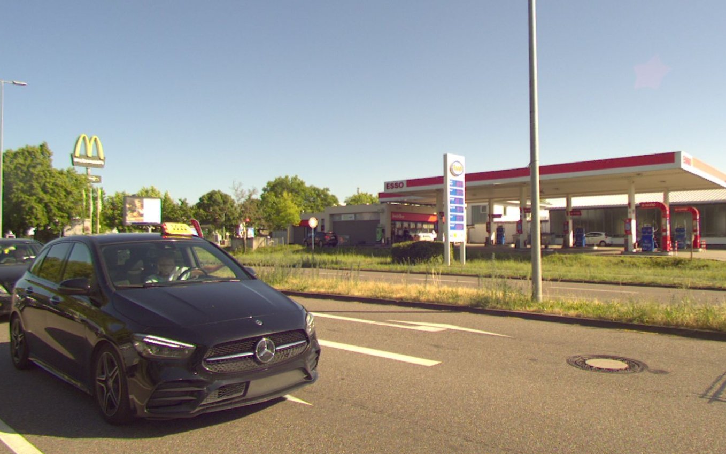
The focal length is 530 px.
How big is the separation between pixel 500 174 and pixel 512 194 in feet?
33.7

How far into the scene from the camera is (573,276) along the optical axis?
21.9m

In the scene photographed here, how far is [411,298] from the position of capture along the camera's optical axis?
36.0 feet

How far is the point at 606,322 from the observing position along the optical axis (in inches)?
322

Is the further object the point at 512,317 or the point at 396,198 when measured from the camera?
the point at 396,198

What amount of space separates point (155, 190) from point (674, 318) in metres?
72.8

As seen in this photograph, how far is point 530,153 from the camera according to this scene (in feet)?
31.6

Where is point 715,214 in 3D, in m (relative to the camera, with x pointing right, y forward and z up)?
(32.87, 48.16, 1.16)

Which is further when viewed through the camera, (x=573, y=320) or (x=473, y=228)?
(x=473, y=228)

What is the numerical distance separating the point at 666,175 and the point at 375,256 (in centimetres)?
2100

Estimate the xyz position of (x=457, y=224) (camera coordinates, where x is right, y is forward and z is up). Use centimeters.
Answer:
(565, 3147, 15)

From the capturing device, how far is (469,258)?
3549cm

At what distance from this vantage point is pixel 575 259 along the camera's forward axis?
102 feet

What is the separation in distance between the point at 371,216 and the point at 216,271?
5022 cm

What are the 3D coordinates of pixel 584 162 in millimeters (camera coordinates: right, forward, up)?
(14293, 33772, 4057)

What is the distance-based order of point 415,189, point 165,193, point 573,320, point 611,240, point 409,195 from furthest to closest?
point 165,193, point 611,240, point 409,195, point 415,189, point 573,320

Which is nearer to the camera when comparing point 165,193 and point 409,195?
point 409,195

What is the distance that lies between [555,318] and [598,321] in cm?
69

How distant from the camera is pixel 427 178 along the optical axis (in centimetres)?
4249

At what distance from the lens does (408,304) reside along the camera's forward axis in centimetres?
1074

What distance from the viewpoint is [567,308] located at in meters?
8.90

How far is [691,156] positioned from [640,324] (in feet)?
95.3

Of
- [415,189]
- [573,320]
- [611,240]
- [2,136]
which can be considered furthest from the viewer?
[611,240]
